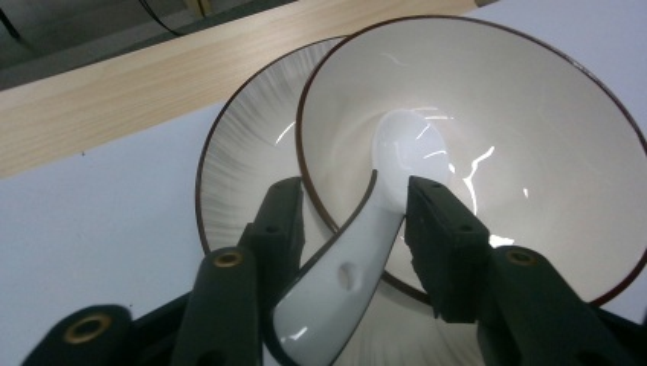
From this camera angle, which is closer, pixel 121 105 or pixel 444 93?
pixel 444 93

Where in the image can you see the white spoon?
[359,252]

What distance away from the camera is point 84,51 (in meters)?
1.187

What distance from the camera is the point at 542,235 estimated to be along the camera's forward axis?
12.9 centimetres

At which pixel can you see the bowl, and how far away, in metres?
(534, 115), 0.136 metres

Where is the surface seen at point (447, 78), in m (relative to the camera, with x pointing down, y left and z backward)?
(-0.046, -0.055, -0.144)

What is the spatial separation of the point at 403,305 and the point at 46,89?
280 millimetres

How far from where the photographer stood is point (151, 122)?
0.743 feet

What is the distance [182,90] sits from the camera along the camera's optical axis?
24.0cm

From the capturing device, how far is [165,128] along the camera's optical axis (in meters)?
0.194

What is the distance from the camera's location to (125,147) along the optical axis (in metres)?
0.187

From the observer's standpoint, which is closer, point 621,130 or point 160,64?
point 621,130

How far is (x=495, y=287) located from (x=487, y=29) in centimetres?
11.5

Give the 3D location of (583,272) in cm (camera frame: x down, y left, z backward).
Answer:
(2.8, -8.1, -10.1)

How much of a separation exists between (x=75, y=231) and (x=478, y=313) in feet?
0.590

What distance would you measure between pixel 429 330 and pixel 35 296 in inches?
6.80

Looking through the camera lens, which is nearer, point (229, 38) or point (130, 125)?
point (130, 125)

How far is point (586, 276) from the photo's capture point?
0.099m

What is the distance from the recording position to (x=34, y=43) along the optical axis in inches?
47.04
